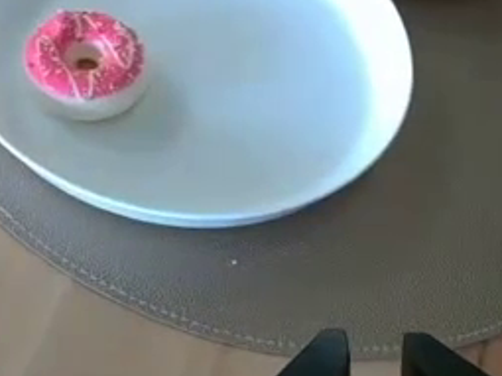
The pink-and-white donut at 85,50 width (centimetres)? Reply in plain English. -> Measured across, the pink-and-white donut at 85,50 comes to 4.6 centimeters.
